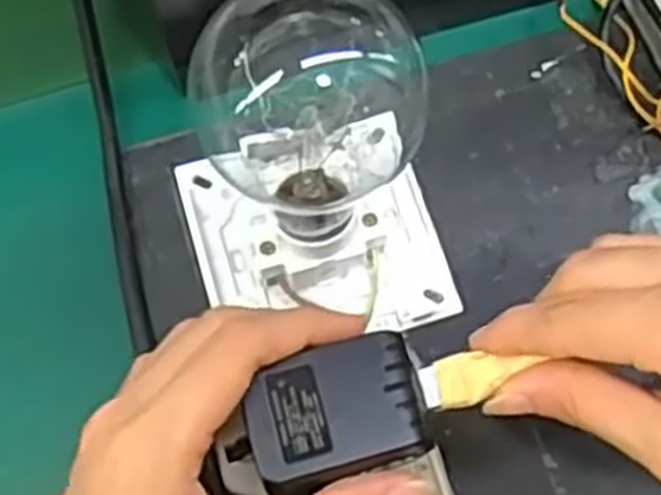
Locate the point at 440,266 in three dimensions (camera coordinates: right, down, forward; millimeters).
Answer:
(41, 7, 377)

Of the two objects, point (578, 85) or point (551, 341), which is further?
point (578, 85)

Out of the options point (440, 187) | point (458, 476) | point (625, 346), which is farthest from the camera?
point (440, 187)

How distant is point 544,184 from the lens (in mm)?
392

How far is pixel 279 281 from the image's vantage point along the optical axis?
37.0cm

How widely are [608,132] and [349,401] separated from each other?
0.185m

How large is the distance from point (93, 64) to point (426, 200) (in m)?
0.144

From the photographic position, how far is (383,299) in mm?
372

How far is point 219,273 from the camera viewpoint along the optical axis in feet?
1.240

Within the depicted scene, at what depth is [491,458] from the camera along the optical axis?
35.3 cm

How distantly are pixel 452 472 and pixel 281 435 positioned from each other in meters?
0.098

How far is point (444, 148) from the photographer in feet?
1.302

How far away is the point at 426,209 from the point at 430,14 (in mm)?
94

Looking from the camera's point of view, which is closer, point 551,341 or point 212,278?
point 551,341

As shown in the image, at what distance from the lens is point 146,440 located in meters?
0.263

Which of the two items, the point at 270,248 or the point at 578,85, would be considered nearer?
the point at 270,248

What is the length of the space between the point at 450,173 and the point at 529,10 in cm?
8.5

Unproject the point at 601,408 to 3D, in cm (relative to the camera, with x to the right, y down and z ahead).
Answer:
(7.2, 4.3, 26.6)

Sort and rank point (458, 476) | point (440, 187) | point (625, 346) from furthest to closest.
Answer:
1. point (440, 187)
2. point (458, 476)
3. point (625, 346)

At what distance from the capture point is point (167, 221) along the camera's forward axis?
0.390m

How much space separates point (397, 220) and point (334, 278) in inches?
1.31

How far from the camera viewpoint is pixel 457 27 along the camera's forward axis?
427 millimetres

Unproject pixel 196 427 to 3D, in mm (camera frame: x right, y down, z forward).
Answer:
(-35, 47, 266)
